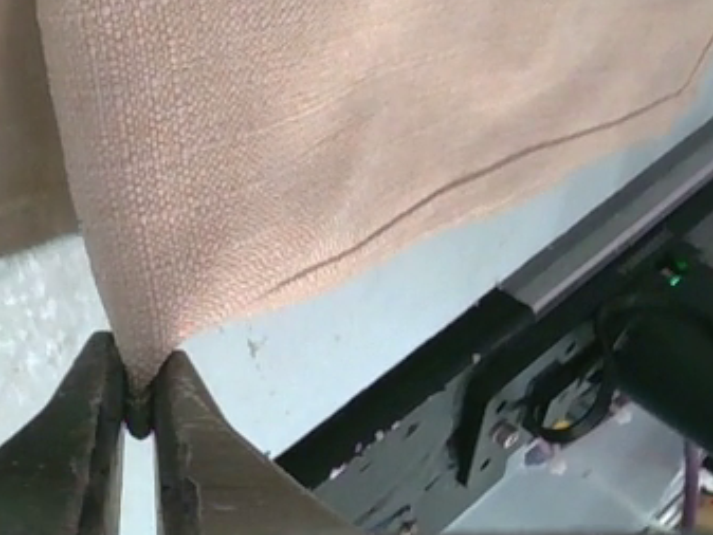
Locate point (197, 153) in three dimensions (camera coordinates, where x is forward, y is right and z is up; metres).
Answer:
(0.156, -0.028, 0.020)

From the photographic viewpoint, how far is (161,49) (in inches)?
5.47

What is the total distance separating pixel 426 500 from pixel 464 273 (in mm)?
124

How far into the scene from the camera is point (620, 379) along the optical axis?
0.397m

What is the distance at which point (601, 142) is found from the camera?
0.302 metres

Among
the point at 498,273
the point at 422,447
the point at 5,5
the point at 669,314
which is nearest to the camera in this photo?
the point at 5,5

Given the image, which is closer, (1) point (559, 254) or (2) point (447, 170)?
(2) point (447, 170)

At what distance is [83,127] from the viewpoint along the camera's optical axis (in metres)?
0.134

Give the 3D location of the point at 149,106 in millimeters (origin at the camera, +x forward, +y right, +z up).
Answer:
(142, -33, 26)

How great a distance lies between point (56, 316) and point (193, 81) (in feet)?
0.168

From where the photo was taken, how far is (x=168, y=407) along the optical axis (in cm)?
11.0

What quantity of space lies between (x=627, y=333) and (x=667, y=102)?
10.2 centimetres

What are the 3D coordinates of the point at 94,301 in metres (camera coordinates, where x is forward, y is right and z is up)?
(0.169, -0.050, -0.007)

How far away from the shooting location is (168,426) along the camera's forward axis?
0.341ft

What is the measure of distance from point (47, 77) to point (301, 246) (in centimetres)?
8.3

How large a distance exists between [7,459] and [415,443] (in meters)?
0.253

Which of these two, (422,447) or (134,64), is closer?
(134,64)

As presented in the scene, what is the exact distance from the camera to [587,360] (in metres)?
0.390

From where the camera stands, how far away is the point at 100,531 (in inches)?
3.06

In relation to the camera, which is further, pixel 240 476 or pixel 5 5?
pixel 5 5

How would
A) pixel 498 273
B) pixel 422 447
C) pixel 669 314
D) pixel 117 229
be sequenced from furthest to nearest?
pixel 669 314 > pixel 422 447 > pixel 498 273 > pixel 117 229

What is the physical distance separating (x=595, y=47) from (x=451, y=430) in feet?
0.506

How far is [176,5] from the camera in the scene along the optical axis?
13.7cm
